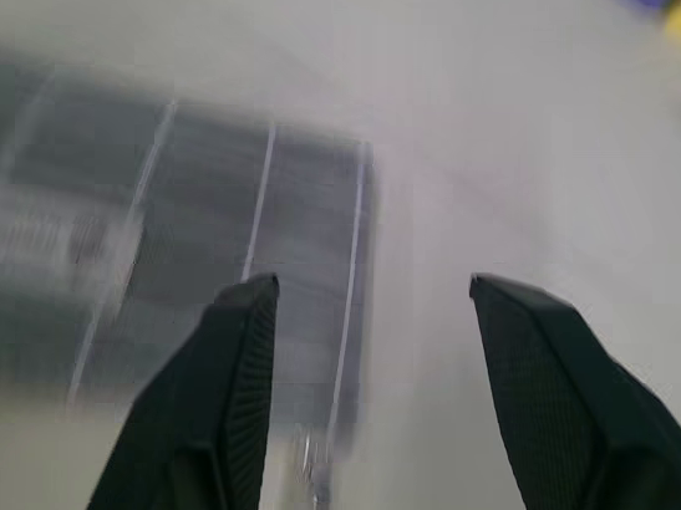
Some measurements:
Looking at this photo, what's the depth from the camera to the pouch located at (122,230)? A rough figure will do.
About 18 cm

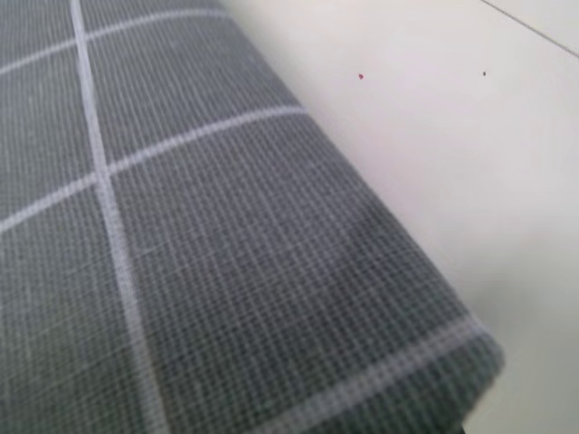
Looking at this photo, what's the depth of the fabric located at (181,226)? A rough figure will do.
About 8 cm

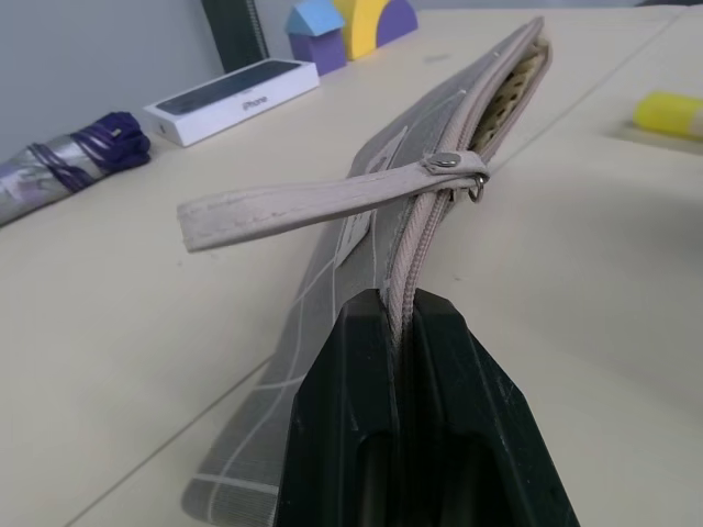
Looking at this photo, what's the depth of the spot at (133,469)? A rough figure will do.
About 16 cm

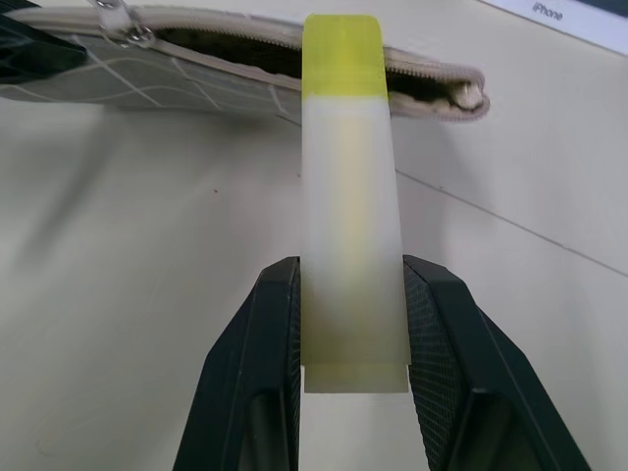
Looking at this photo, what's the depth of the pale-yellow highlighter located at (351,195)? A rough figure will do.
About 10 cm

